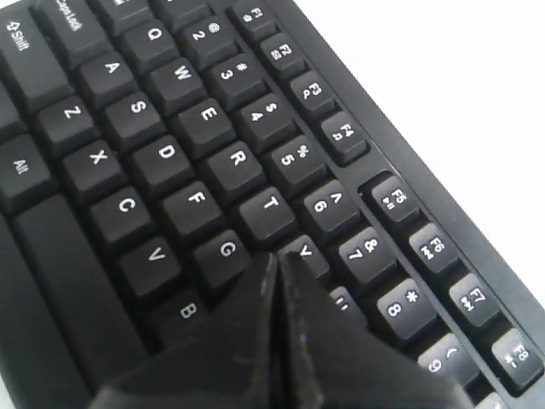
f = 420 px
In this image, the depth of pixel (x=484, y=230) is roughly 162mm.
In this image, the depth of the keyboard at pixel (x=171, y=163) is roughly 136mm.
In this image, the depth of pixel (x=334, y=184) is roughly 138mm.
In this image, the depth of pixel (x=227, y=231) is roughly 130mm.
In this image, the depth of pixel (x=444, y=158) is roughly 171mm.
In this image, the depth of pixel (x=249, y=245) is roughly 131mm.
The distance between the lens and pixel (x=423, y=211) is 140mm.
